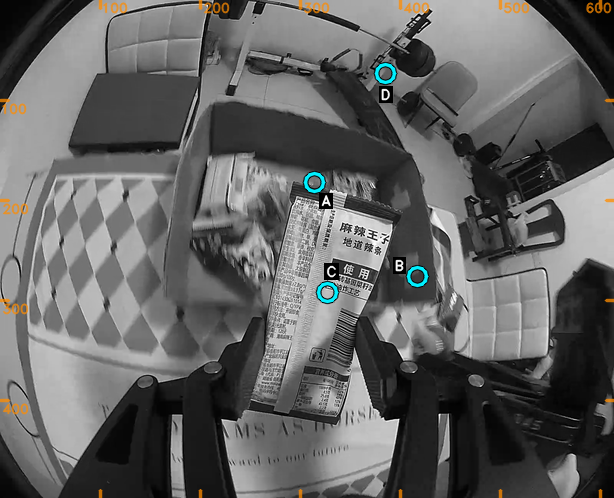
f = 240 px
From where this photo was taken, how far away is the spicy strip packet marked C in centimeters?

~11.9 centimeters

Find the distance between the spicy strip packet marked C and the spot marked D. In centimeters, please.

~232.1 centimeters

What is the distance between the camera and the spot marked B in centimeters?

~33.2 centimeters

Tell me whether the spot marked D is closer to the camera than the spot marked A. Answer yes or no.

No

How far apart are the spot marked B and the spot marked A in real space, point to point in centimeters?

~21.2 centimeters

